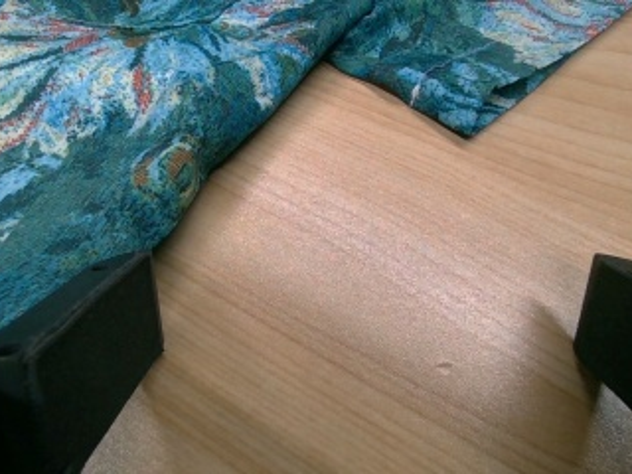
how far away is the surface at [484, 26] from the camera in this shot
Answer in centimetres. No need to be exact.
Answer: 14 centimetres.
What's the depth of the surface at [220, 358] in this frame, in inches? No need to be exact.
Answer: 4 inches.
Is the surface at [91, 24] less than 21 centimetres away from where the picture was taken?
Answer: Yes.
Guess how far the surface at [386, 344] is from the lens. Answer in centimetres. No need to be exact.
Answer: 9 centimetres.
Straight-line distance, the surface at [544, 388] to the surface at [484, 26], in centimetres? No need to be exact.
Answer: 11 centimetres.
